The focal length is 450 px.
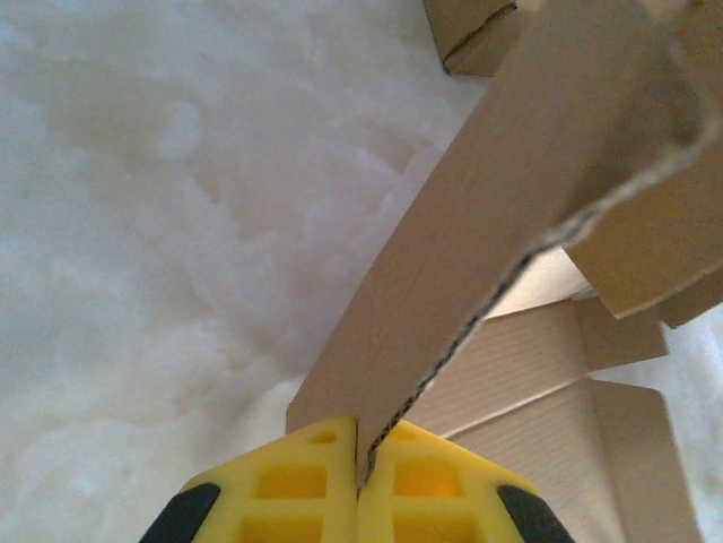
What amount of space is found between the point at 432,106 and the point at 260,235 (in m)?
0.129

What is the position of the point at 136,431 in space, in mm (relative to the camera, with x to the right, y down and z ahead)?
(-71, 51, 144)

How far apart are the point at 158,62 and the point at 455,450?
0.570 ft

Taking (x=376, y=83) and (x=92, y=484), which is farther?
(x=376, y=83)

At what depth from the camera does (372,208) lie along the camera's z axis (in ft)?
0.690

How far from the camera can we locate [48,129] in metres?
0.147

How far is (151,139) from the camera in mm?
164

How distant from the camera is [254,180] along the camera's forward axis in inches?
7.16

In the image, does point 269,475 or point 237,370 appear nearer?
point 269,475

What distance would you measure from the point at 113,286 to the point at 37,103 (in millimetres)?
66

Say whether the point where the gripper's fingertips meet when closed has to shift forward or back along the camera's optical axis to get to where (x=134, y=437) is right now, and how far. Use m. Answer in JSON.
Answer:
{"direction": "forward", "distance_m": 0.050}

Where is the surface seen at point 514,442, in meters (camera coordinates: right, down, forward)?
(0.081, 0.084, 0.223)

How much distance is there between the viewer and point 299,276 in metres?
0.185

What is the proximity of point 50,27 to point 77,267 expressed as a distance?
0.280 feet

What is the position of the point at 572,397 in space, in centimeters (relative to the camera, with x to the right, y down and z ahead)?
(12.5, 7.0, 25.2)

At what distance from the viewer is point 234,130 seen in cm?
18.1

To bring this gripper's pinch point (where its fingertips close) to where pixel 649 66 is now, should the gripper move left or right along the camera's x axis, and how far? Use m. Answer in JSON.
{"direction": "right", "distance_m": 0.033}

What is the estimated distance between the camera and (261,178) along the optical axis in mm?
184

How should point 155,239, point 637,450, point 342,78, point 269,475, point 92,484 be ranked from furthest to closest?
point 637,450 > point 342,78 > point 155,239 > point 92,484 > point 269,475

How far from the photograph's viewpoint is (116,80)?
0.161 metres

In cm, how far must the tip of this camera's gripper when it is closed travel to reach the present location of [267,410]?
8.3

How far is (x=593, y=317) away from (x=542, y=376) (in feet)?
0.188

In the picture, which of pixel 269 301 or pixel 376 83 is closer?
pixel 269 301

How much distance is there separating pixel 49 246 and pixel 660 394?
11.62 inches

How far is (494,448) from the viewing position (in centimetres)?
21.6

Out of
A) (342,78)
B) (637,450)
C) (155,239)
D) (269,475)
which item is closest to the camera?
(269,475)

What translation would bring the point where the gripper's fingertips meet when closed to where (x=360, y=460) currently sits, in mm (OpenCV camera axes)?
(0, -5, -23)
